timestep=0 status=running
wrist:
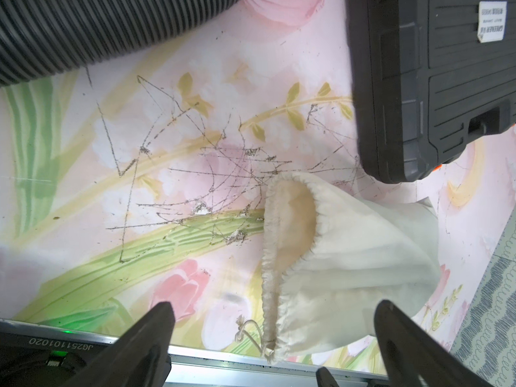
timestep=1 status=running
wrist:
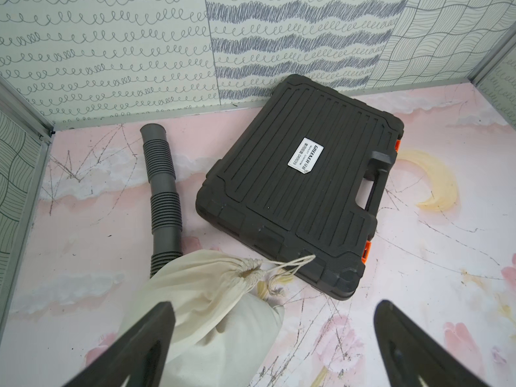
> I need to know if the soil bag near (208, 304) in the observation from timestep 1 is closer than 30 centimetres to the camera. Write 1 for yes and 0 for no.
1
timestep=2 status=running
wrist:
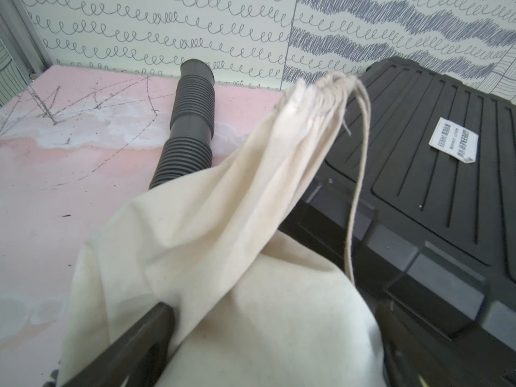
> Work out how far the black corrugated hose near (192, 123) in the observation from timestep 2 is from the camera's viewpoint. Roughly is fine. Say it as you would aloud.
Twenty-three centimetres.
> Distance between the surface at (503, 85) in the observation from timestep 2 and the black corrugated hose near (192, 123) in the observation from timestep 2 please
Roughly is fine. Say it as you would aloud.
Sixty-three centimetres.
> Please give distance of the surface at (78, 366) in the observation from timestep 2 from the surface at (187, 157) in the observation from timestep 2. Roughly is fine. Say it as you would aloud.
Fourteen centimetres.
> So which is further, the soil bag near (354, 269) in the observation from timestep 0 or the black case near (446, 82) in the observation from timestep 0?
The black case.
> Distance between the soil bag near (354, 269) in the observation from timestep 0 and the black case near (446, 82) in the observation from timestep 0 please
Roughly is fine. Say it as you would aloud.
Twenty-two centimetres.
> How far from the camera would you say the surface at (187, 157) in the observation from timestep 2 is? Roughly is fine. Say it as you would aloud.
Nineteen centimetres.
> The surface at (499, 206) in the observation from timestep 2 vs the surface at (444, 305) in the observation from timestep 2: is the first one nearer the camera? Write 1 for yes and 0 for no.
0
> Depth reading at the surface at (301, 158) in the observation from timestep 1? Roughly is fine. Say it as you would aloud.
Thirty-eight centimetres.
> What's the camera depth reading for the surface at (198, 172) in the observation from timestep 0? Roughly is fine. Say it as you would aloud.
Twenty-two centimetres.
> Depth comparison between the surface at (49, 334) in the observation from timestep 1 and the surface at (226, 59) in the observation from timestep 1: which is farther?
The surface at (226, 59) in the observation from timestep 1.
